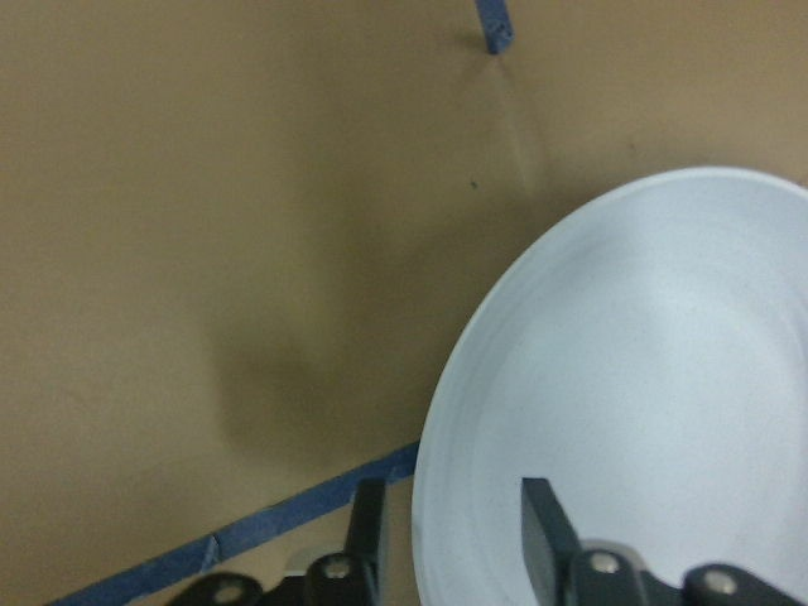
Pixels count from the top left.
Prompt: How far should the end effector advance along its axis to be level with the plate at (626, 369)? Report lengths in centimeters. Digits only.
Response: 4.8

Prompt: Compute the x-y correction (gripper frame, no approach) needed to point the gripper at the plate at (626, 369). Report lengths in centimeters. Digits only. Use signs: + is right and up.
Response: [6.5, 3.0]

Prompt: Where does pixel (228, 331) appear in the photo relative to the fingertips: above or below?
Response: above

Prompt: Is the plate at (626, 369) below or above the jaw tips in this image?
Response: above

